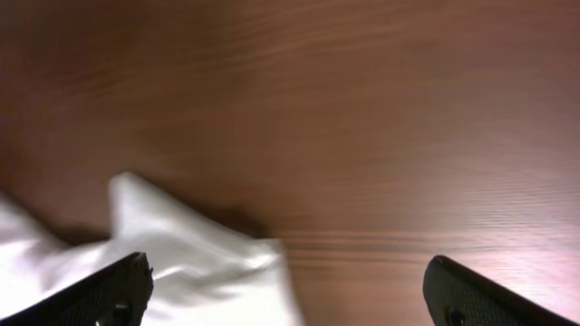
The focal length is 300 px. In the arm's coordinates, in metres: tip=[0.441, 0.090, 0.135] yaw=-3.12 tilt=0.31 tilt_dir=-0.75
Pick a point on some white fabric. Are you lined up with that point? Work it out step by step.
White fabric: at (220, 277)
Spot straight below the gripper: (328, 168)
Error right in the picture ≈ -0.099 m
Error up in the picture ≈ -0.113 m
Picture right, in the arm's axes = (cos(yaw), sin(yaw)) = (cos(-3.12), sin(-3.12)) = (-1.000, -0.022)
Picture up, in the arm's axes = (-sin(yaw), cos(yaw)) = (0.022, -1.000)
Move = error right × picture right + error up × picture up = -0.099 × (-1.000, -0.022) + (-0.113) × (0.022, -1.000) = (0.097, 0.115) m
New position = tip + move = (0.441, 0.090) + (0.097, 0.115) = (0.538, 0.205) m
Distance to move = √(0.097² + 0.115²) = 0.150 m
Lined up (within 0.02 m)? 0.150 ≥ 0.02, so no
